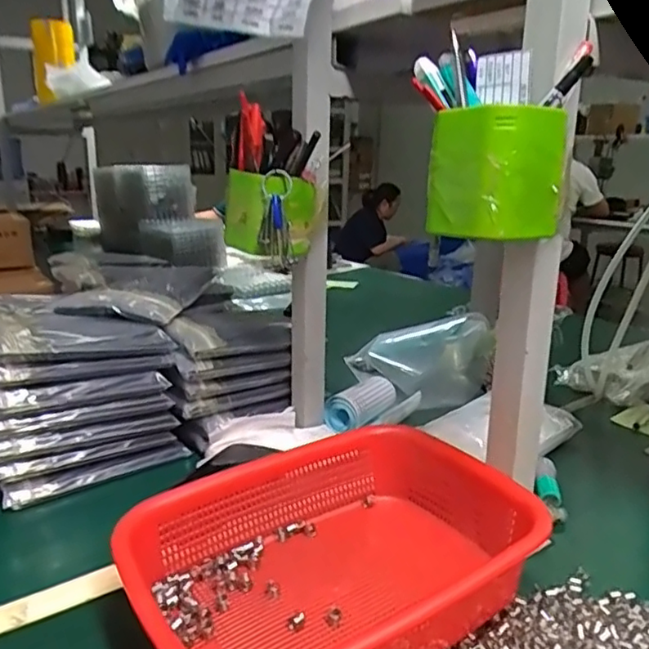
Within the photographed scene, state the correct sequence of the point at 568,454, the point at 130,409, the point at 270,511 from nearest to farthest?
1. the point at 270,511
2. the point at 130,409
3. the point at 568,454

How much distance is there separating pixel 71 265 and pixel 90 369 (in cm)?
46.4

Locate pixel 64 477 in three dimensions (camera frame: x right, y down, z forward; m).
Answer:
(-0.268, 0.158, 0.624)

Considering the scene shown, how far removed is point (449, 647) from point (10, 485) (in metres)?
0.443

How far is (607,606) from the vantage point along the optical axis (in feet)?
1.477

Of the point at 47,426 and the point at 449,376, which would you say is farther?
the point at 449,376

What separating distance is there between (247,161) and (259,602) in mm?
408

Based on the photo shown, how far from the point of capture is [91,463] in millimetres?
642

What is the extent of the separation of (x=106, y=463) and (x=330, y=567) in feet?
0.969

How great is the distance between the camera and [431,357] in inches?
34.93

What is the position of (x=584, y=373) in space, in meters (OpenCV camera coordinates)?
(0.386, 0.072, 0.898)

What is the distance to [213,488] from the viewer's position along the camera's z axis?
492mm

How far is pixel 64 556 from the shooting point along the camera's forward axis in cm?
64.2

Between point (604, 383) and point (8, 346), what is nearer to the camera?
point (8, 346)

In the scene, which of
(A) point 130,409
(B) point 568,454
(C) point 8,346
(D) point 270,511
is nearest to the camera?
(D) point 270,511

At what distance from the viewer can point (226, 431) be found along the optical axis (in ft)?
2.292

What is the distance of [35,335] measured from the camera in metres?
0.615

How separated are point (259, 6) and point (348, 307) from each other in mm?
1111

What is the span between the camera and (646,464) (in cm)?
71.9

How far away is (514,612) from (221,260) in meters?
1.683

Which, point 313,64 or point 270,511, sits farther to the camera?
point 313,64

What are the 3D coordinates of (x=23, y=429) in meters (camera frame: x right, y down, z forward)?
(-0.299, 0.104, 0.599)

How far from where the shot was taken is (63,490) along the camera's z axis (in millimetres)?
620
